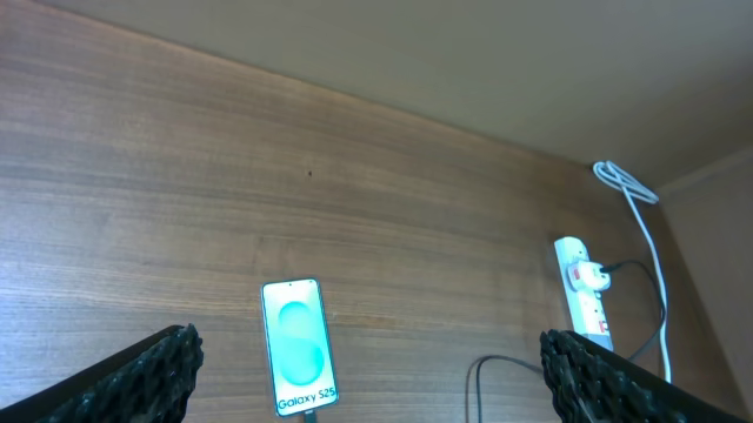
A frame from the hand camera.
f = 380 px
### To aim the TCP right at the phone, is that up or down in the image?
down

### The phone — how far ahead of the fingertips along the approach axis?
0.234 m

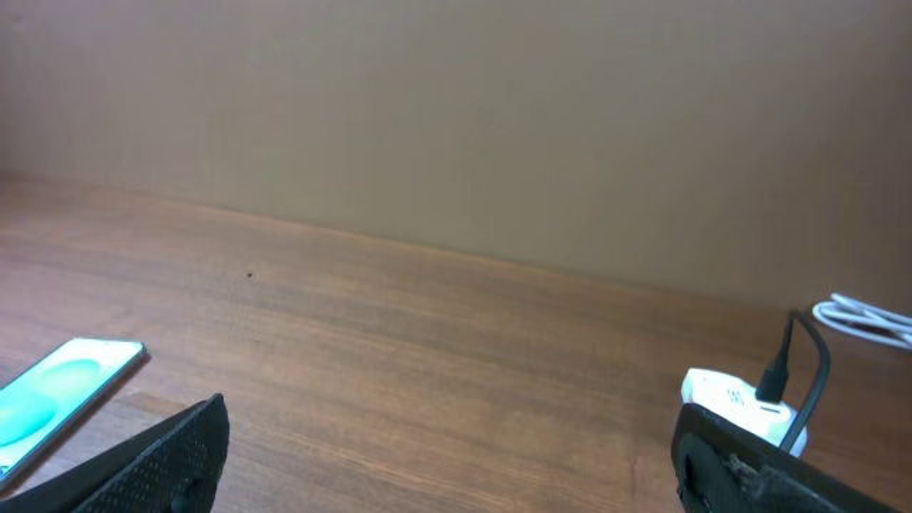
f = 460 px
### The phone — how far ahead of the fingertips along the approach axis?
0.187 m

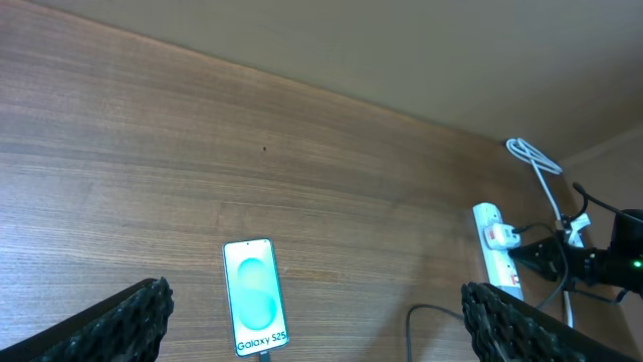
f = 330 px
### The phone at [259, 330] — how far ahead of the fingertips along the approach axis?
0.222 m

